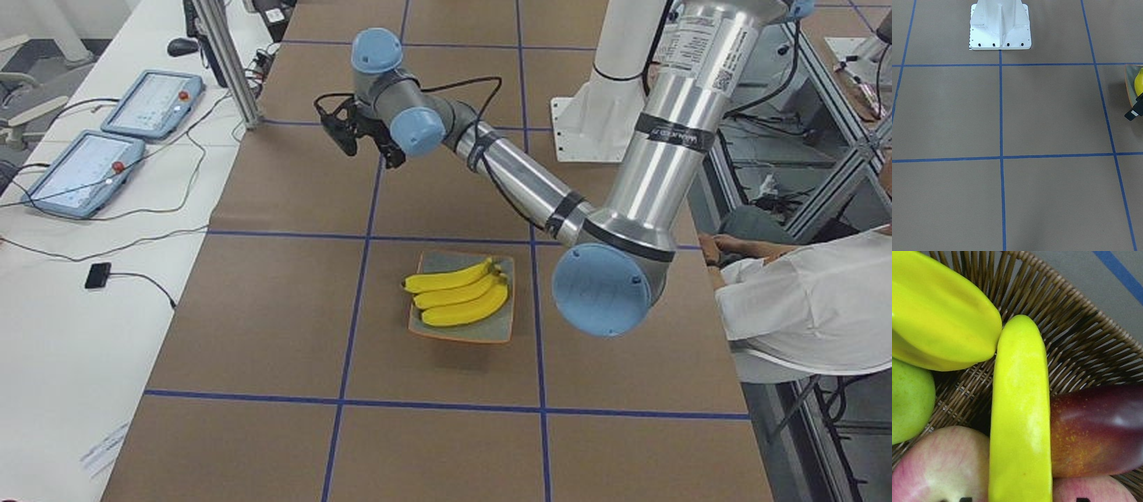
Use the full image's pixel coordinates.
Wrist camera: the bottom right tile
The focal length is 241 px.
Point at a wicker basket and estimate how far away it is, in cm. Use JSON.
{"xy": [1086, 339], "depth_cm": 18.7}
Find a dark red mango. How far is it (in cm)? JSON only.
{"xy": [1107, 429], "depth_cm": 15.7}
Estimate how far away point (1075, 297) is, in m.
0.165
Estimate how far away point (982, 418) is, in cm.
21.7
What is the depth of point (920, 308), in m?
0.133
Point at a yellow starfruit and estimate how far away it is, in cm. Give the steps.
Location: (919, 308)
Endpoints: (896, 358), (942, 264)
Apparent size = √((942 − 896)² + (358 − 264)²) = 105 px
Physical size ≈ 6.2 cm
Distance from the camera = focal length × physical size ÷ apparent size = 241 × 6.2 ÷ 105 = 14.2 cm
